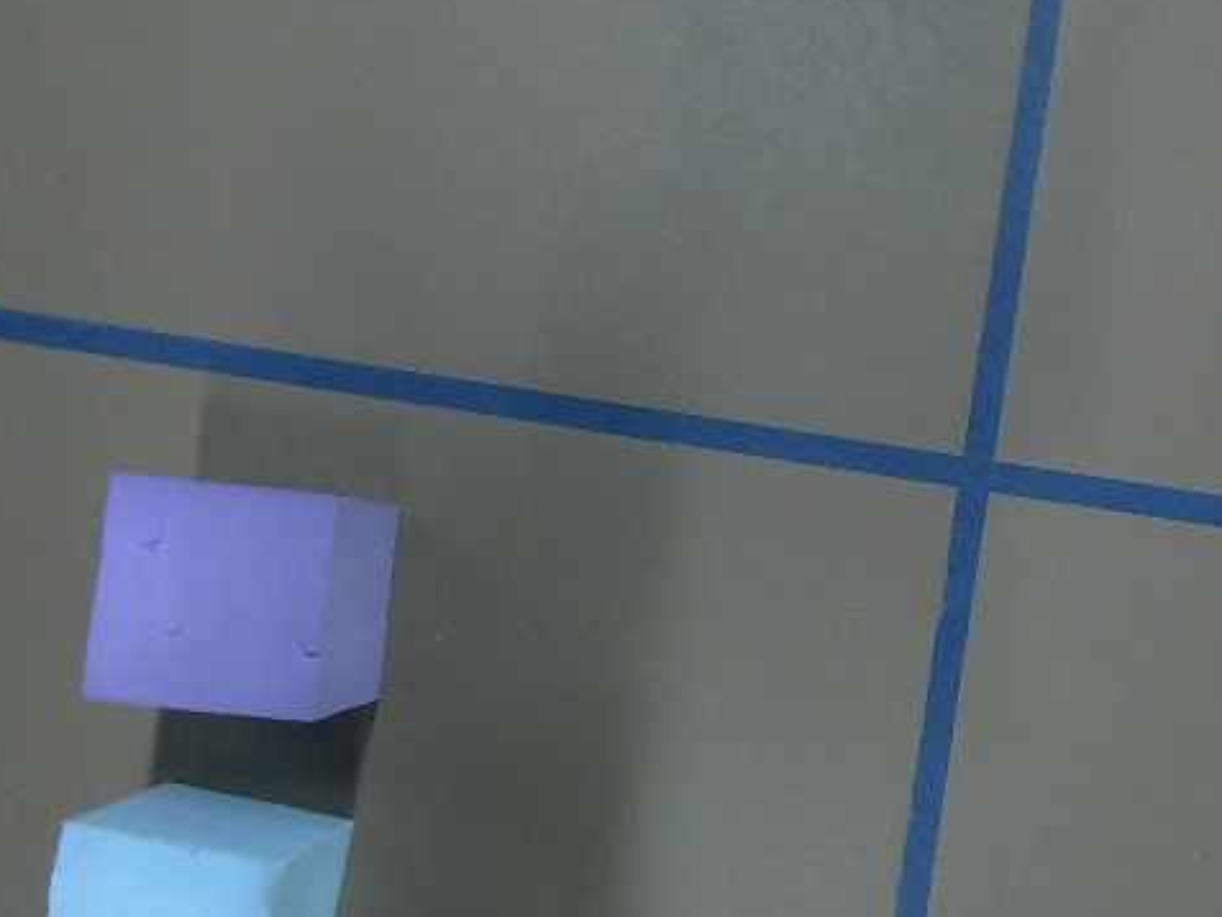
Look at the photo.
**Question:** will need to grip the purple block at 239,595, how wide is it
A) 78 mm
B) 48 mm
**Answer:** A

